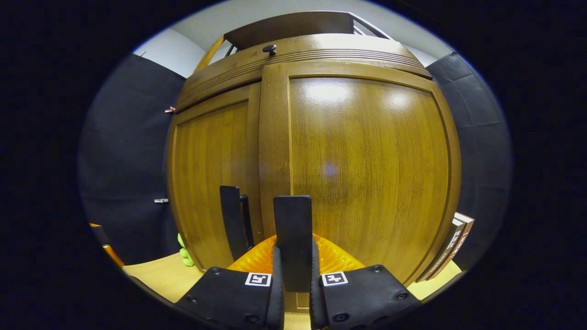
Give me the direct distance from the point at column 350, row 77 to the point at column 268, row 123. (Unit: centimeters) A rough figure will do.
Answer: 13 cm
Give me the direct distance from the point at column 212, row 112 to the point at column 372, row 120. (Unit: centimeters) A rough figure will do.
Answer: 26 cm
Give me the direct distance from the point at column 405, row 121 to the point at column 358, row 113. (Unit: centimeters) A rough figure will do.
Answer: 7 cm
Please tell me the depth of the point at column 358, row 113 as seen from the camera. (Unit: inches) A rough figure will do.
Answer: 6 in
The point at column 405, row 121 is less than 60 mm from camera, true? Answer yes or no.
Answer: no
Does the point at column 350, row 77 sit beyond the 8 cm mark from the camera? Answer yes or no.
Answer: yes
